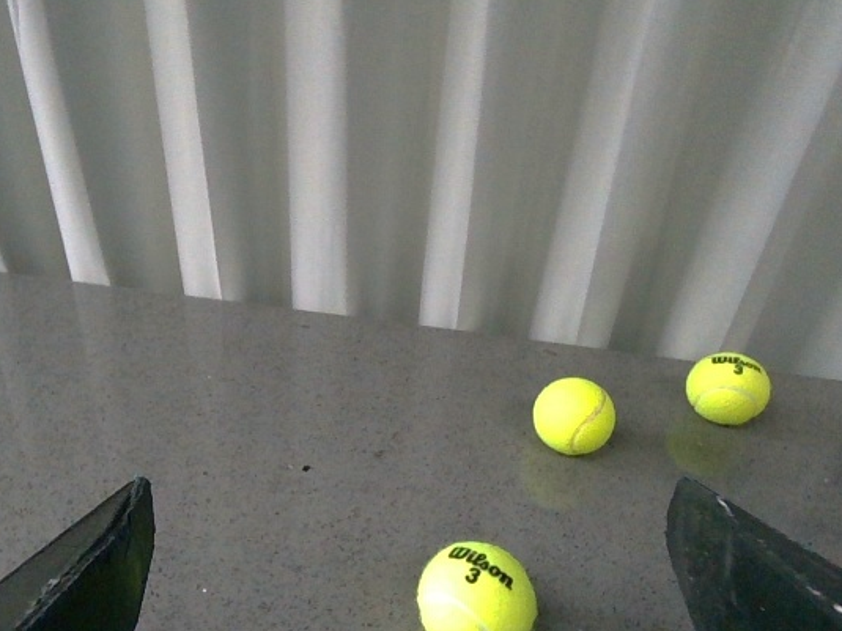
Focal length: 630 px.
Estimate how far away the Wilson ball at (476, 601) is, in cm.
37.0
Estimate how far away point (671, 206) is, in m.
0.627
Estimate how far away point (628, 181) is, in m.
0.617
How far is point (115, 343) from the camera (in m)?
0.692
